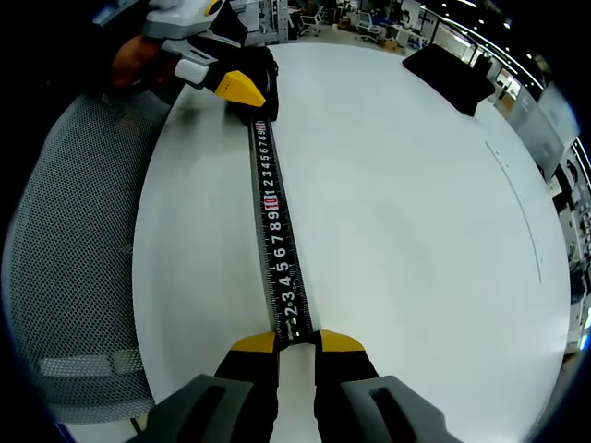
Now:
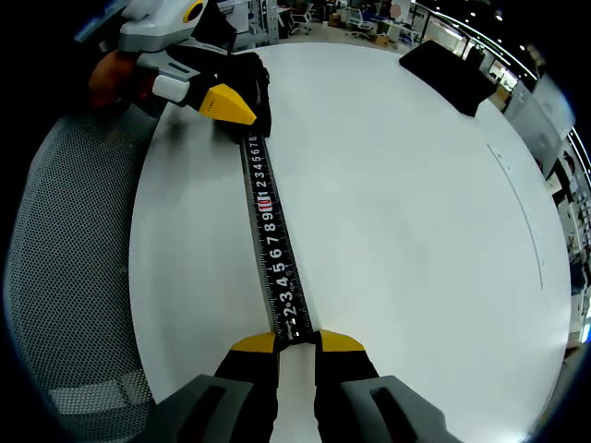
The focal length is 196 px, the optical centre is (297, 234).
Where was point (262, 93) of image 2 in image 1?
[272, 82]
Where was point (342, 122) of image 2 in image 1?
[344, 115]
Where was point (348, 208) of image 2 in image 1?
[346, 187]
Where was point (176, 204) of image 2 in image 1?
[185, 178]
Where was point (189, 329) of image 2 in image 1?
[186, 294]
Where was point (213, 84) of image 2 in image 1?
[230, 70]
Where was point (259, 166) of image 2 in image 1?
[266, 147]
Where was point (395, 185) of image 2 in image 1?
[392, 171]
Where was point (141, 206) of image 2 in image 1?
[151, 180]
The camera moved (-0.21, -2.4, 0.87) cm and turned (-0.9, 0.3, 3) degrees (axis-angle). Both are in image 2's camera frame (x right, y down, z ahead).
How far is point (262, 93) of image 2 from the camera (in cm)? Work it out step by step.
Match in image 1: (272, 82)
Lens distortion: too large to triangulate
Estimated depth ≈ 15.4 cm
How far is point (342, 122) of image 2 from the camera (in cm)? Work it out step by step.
Match in image 1: (344, 115)
Lens distortion: too large to triangulate
Estimated depth ≈ 18.8 cm
